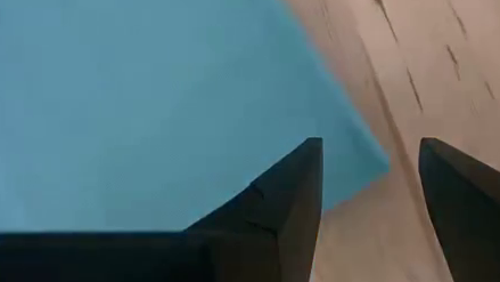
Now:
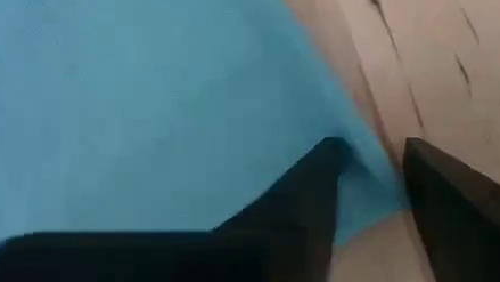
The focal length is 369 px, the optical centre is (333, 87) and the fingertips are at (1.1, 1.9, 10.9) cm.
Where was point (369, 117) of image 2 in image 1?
[377, 98]
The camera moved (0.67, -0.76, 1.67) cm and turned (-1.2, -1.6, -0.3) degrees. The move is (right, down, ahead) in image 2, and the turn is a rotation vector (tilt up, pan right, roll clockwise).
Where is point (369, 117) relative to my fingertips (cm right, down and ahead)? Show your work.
Match in image 1: (377, 98)
Lens distortion: small
With the camera's turn undone = (377, 98) rotated by (1.2, 1.6, 0.3) degrees = (387, 91)
Shift in y = 91 − 117 = -26 px
Pixels from centre = 91 − 87 = 4 px
Depth = (focal length × move down − pixels from centre × move ahead) ÷ shift = (369 × (-0.76) − 4 × 1.67) ÷ (-26) = (-280.44 − 6.68) ÷ (-26) = -287.12 ÷ (-26) = 11.0 cm
Right of the camera = (x − centre x) × depth ÷ focal length = (369 − 333) × 11.0 ÷ 369 = 1.1 cm
Down from the camera = (y − centre y) × depth ÷ focal length = (117 − 87) × 11.0 ÷ 369 = 0.9 cm
From the fingertips = (right, down, depth) − fingertips = (1.1, 0.9, 11.0) − (1.1, 1.9, 10.9) = (0.0, -1.0, 0.1) cm
Is that point where the fingertips would close? yes
